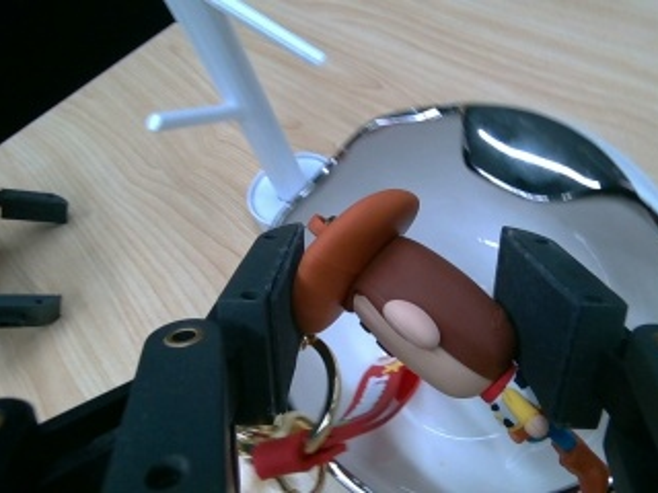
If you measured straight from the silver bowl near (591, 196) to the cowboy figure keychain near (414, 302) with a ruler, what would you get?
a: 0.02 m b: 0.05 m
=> b
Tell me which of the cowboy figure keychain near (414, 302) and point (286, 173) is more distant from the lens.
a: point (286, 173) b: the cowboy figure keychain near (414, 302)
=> a
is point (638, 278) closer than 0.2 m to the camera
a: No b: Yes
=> b
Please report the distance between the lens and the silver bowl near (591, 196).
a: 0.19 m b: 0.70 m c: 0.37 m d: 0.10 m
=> d
